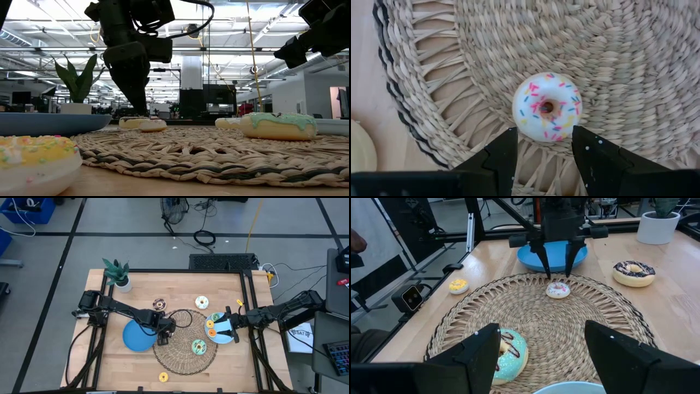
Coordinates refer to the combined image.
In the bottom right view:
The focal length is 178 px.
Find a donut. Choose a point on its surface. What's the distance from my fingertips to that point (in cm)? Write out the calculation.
Where the fingertips would meet: pixel (544, 329), depth ≈ 10.9 cm
Donut: pixel (558, 289), depth ≈ 35.7 cm
Ahead = object depth - fingertip depth = 35.7 - 10.9 = 24.8 cm
Right of the fingertips ≈ 5.1 cm
Down from the fingertips ≈ -3.8 cm
Straight-line distance = √(ahead² + right² + down²) = √(24.8² + 5.1² + (-3.8)²) = 25.6 cm
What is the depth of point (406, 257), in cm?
248.1
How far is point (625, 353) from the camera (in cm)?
7.0
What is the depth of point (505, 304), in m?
0.361
